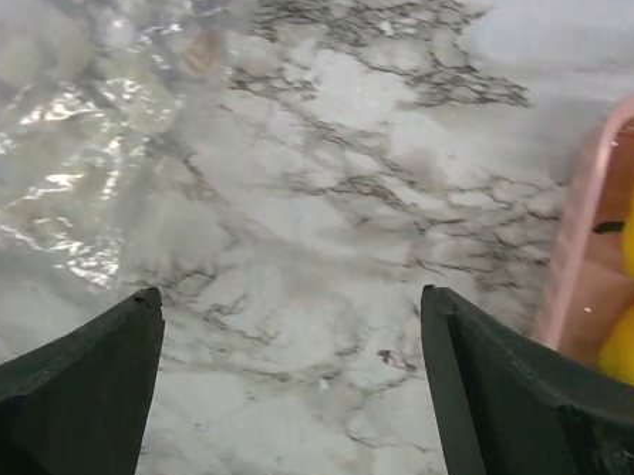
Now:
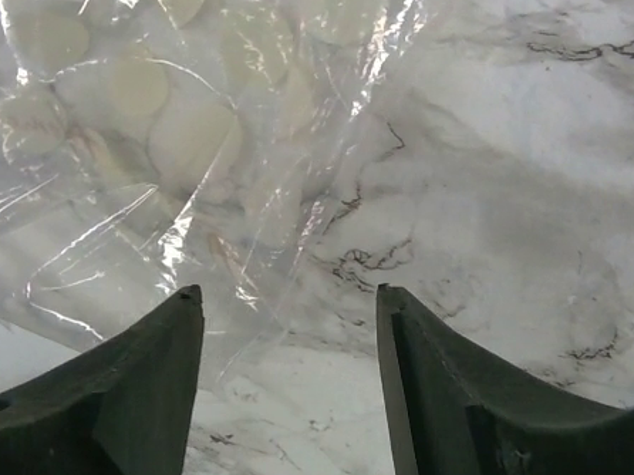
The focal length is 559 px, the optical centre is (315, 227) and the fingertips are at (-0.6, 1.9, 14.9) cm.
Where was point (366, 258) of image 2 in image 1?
[222, 308]
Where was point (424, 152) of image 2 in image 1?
[248, 244]
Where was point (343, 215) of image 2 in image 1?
[207, 284]
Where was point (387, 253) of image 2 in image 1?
[234, 304]
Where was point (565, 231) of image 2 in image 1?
[323, 282]
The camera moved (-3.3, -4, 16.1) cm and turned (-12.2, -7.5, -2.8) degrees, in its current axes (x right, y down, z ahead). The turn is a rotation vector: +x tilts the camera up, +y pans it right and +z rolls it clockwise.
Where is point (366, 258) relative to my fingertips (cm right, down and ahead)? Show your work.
Same point in image 1: (222, 308)
Lens distortion: small
Corrected for the turn = (222, 308) rotated by (12.2, 7.5, 2.8) degrees = (296, 185)
Disparity in y = 185 - 258 = -73 px
Pixels from centre = 185 - 227 = -42 px
Depth = (focal length * move down - pixels from centre * move ahead) / disparity = (559 * (-4) - (-42) * 16.1) / (-73) = (-2236 - (-676.2)) / (-73) = -1559.8 / (-73) = 21.4 cm
Right of the camera = (x - centre x) * depth / focal length = (366 - 315) * 21.4 / 559 = 2.0 cm
Down from the camera = (y - centre y) * depth / focal length = (258 - 227) * 21.4 / 559 = 1.2 cm
Offset = (right, down, depth) - fingertips = (2.0, 1.2, 21.4) - (-0.6, 1.9, 14.9) = (2.6, -0.7, 6.5) cm
If I closed now, would that point be between the fingertips? no
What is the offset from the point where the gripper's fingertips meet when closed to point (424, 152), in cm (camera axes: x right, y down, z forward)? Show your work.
Same point in image 1: (248, 244)
Lens distortion: small
Corrected for the turn = (248, 244) rotated by (12.2, 7.5, 2.8) degrees = (323, 122)
Disparity in x = 323 - 424 = -101 px
Pixels from centre = 323 - 315 = 8 px
Depth = (focal length * move right - pixels from centre * move ahead) / disparity = (559 * (-3.3) - 8 * 16.1) / (-101) = (-1844.7 - 128.8) / (-101) = -1973.5 / (-101) = 19.5 cm
Right of the camera = (x - centre x) * depth / focal length = (424 - 315) * 19.5 / 559 = 3.8 cm
Down from the camera = (y - centre y) * depth / focal length = (152 - 227) * 19.5 / 559 = -2.6 cm
Offset = (right, down, depth) - fingertips = (3.8, -2.6, 19.5) - (-0.6, 1.9, 14.9) = (4.4, -4.5, 4.6) cm
If I closed now, would that point be between the fingertips? no
